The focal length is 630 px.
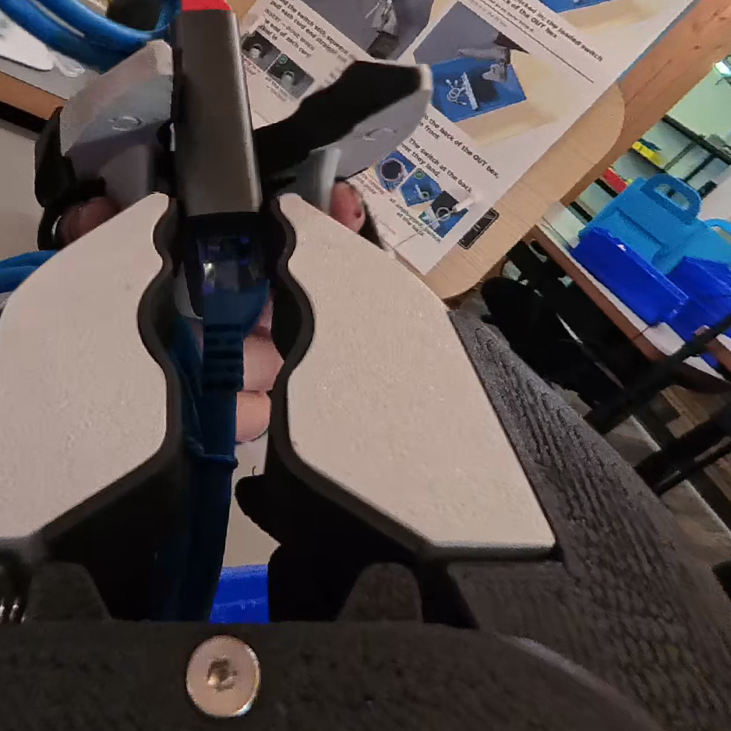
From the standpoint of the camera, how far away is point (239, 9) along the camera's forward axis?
520mm

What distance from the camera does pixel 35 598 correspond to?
0.059 m

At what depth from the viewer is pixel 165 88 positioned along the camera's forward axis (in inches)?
4.55

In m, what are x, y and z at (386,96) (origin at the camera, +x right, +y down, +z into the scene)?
(0.004, -0.062, 0.138)

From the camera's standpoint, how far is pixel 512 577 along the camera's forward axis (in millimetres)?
71

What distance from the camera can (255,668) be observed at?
2.22 inches

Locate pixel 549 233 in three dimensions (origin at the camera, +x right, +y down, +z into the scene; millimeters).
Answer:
(517, -423, 1983)

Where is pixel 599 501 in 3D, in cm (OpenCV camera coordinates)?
(2.3, 1.3, 7.9)

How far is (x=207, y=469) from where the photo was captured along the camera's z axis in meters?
0.119

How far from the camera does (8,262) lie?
12.5 centimetres

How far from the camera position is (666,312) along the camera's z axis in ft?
6.119

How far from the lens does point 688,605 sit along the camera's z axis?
0.236 feet
